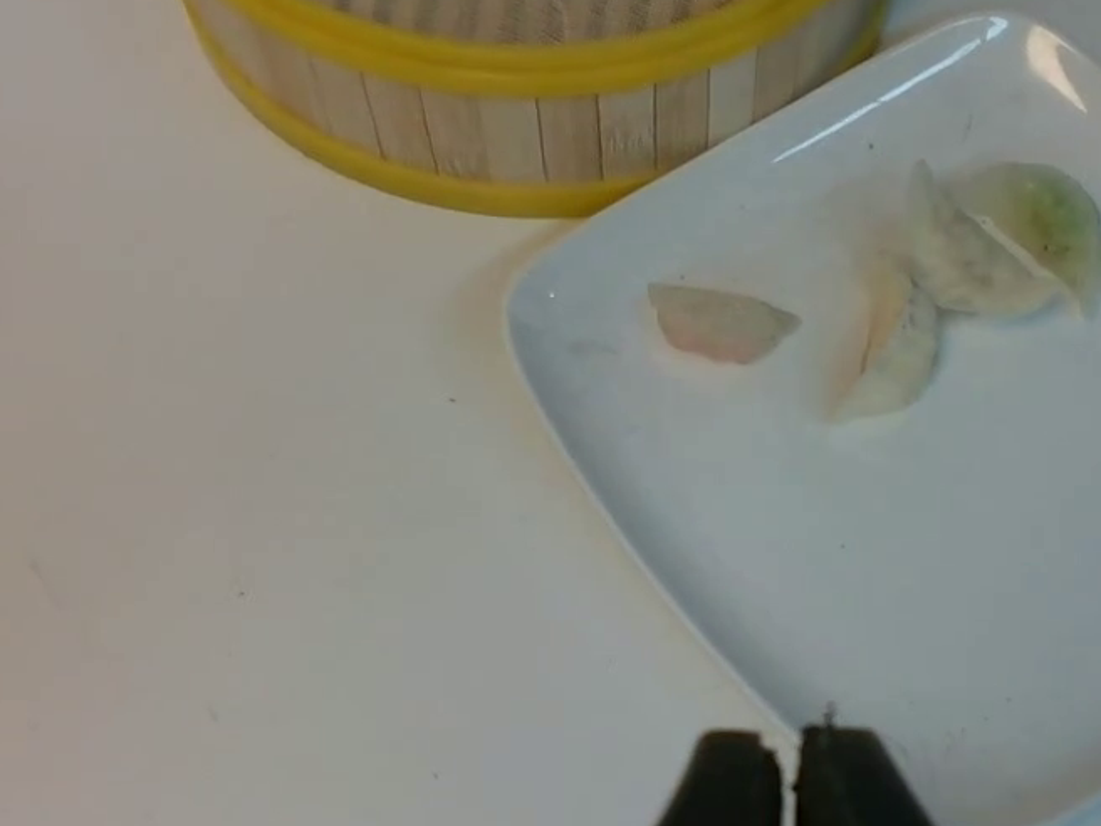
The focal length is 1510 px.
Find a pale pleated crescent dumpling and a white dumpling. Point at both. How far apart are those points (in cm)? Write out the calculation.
Pale pleated crescent dumpling: pixel (1031, 198), depth ≈ 51.1 cm
White dumpling: pixel (979, 279), depth ≈ 50.1 cm
Gap in the image plane ≈ 3.4 cm
Depth gap = 51.1 - 50.1 = 1.0 cm
Total distance = √(gap in the image plane² + depth gap²) = √(3.4² + 1.0²) = 3.5 cm
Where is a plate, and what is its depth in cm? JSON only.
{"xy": [1009, 573], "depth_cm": 45.4}
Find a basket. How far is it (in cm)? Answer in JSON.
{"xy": [487, 128], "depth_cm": 47.5}
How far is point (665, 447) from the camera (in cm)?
46.7
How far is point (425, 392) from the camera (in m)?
0.47
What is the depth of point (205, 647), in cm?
43.0
